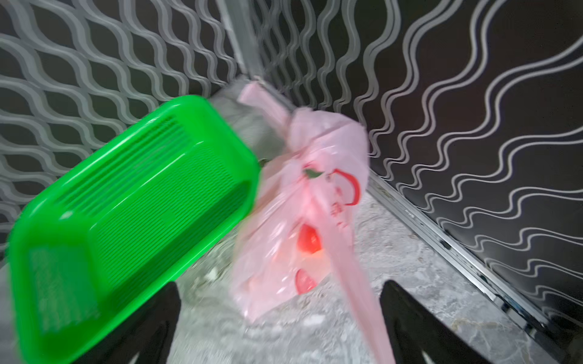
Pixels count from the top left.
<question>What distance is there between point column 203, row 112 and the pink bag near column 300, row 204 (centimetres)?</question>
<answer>~27.3 centimetres</answer>
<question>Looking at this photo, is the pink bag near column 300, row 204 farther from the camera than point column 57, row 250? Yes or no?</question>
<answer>no</answer>
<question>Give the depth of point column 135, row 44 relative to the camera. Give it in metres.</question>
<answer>~0.381 metres</answer>
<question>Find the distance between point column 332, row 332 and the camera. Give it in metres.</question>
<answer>~0.299 metres</answer>
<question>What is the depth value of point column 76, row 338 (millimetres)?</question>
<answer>~283 millimetres</answer>
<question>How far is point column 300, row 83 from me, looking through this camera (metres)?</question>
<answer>~0.420 metres</answer>
